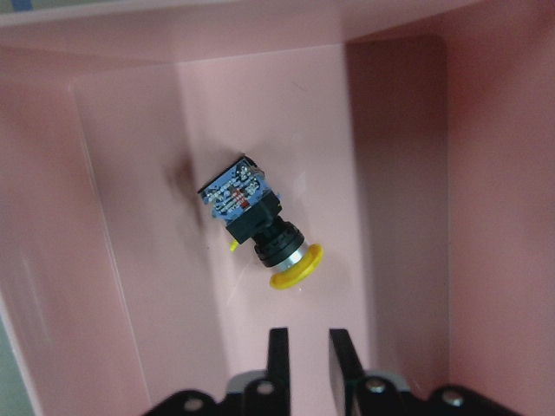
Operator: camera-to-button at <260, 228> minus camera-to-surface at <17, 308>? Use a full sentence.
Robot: The offset in depth of the button at <260, 228> relative to the surface at <17, 308> is 6.2 cm.
